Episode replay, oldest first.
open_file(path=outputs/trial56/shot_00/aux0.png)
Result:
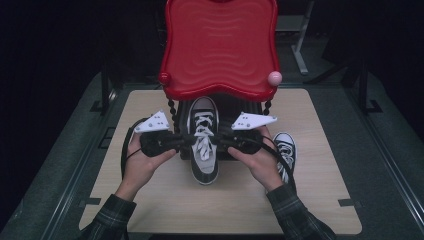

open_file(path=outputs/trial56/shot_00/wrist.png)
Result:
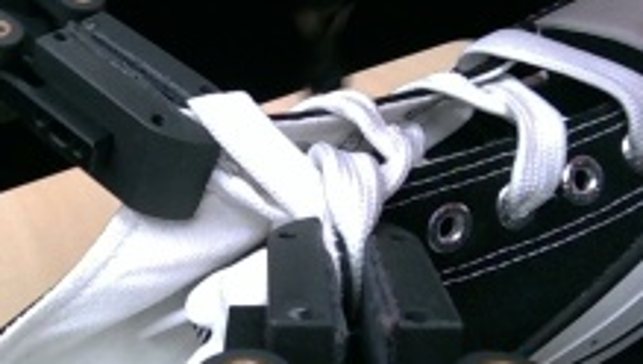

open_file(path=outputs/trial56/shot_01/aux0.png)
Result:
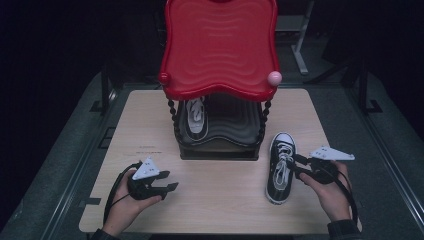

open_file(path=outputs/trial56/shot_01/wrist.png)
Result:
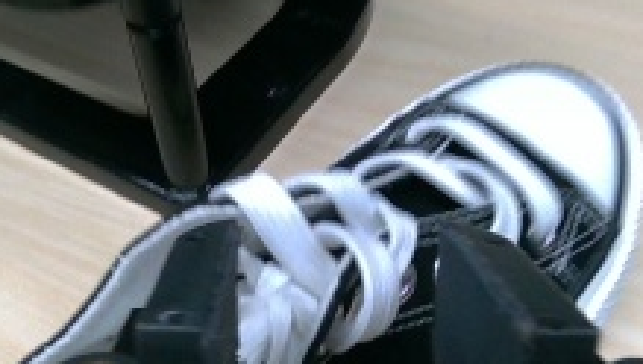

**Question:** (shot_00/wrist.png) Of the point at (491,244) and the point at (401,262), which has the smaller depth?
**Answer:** The point at (401,262)

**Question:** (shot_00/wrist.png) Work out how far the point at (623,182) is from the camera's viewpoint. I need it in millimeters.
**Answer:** 129 mm

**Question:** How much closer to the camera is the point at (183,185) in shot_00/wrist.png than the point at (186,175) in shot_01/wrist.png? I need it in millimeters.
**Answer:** 104 mm

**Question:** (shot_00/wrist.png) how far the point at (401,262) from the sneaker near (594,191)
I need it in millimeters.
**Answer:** 57 mm

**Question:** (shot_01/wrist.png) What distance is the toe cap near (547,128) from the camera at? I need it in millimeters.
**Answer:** 200 mm

